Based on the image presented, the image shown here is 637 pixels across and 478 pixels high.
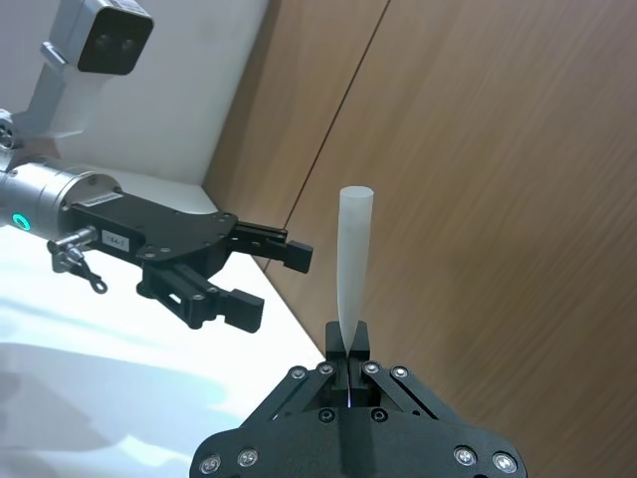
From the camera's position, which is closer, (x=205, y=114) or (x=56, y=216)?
(x=56, y=216)

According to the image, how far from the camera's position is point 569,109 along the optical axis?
0.39 meters

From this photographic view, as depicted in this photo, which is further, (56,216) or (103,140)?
(103,140)

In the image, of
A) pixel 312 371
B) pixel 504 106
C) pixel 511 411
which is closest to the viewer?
pixel 312 371

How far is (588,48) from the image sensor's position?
378 millimetres

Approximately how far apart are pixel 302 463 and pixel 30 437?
36.2 cm

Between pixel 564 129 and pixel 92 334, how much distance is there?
1.868 ft

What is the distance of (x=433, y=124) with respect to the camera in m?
0.50

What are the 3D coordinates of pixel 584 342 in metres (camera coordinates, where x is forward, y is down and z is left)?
(0.362, 0.096, -0.247)

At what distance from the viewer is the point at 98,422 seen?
0.38m

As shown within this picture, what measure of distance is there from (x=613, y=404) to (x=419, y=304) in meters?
0.21

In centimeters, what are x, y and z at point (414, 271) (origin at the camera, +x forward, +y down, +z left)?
(50.9, 4.2, -12.3)

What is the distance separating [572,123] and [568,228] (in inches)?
4.08

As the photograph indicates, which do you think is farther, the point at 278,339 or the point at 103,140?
the point at 103,140

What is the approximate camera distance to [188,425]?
0.42 m

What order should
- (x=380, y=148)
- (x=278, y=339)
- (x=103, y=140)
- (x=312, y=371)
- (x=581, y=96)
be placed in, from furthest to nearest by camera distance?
(x=103, y=140), (x=278, y=339), (x=380, y=148), (x=581, y=96), (x=312, y=371)

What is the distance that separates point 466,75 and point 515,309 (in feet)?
0.93

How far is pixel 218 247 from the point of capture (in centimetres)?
24.5

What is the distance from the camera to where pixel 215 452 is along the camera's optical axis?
108 mm

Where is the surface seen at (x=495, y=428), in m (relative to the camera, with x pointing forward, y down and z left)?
(0.418, 0.204, -0.189)

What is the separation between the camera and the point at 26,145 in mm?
258

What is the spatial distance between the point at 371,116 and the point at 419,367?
0.36 metres

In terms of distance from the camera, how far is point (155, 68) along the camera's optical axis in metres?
0.78
